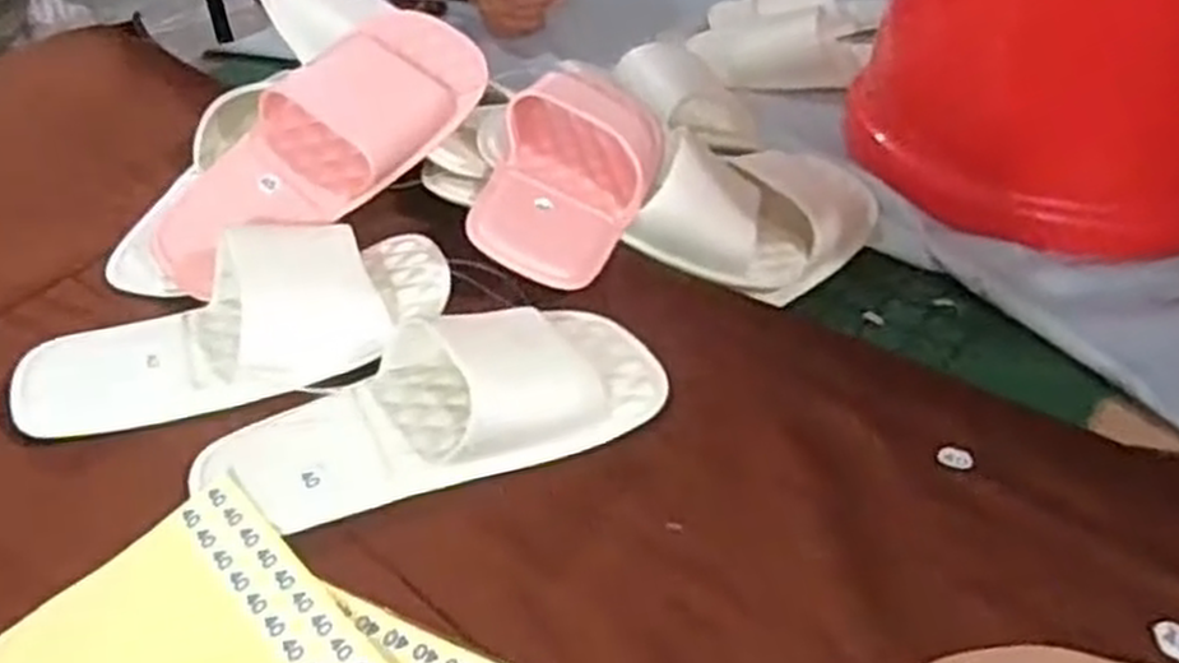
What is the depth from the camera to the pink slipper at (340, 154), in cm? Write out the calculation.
Edges: (158, 265), (464, 34)
True size across the line of sight ≈ 23.4 cm
Size in the image = √((464 - 158)² + (265 - 34)²) = 383 px
Focal length ≈ 1010 px
Depth = focal length × true size / size in the image = 1010 × 23.4 / 383 = 61.7 cm
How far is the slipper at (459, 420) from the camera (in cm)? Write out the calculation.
Edges: (188, 483), (655, 354)
True size across the line of sight ≈ 23.0 cm
Size in the image = √((655 - 188)² + (483 - 354)²) = 484 px
Depth = focal length × true size / size in the image = 1010 × 23.0 / 484 = 48.0 cm
